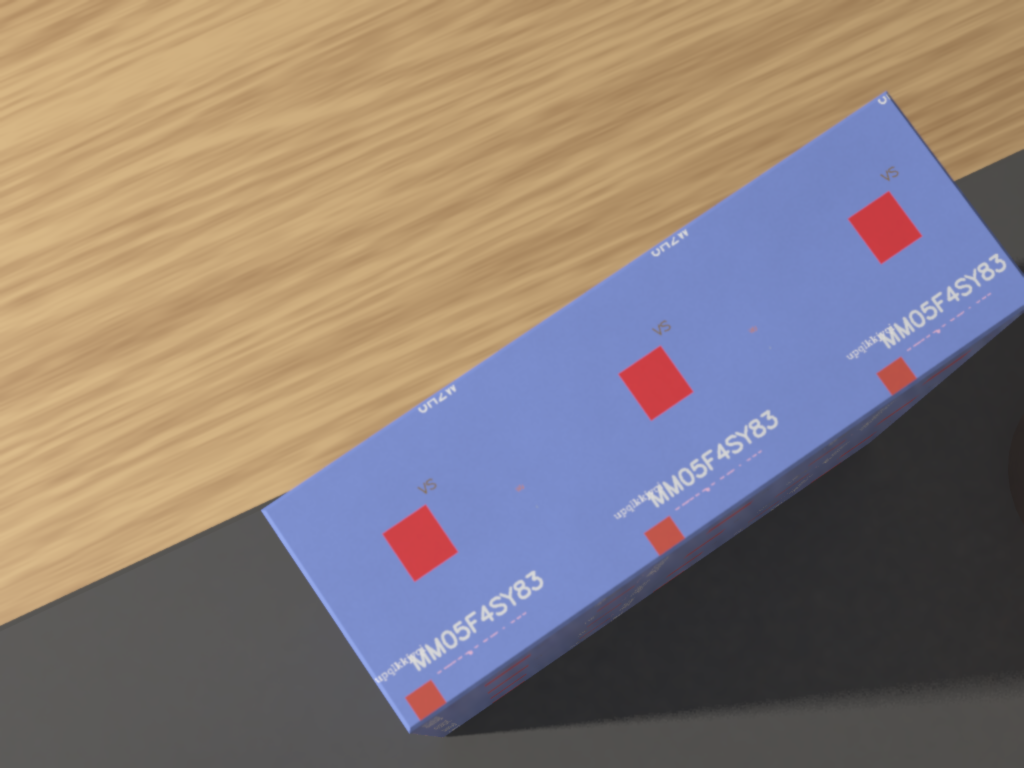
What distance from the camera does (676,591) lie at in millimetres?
609

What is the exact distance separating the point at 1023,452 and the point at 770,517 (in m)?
0.077

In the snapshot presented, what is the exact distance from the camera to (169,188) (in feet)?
4.938

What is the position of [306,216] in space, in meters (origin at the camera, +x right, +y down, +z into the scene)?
(-0.153, -0.124, 1.501)

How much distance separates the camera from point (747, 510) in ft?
1.541

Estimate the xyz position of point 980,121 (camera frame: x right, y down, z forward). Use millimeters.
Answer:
(351, -197, 1514)

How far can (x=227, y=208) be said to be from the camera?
1.502m

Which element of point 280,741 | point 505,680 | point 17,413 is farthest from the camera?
point 17,413

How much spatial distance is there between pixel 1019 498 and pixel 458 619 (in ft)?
0.852

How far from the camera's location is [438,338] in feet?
4.872

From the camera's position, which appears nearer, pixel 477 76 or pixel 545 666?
pixel 545 666

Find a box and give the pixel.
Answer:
(650, 419)

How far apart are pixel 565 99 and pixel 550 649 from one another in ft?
3.511

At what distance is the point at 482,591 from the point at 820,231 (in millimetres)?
102

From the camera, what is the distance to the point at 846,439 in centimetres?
45.5

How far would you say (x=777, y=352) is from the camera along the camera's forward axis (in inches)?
16.31

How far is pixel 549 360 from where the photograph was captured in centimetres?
41.4
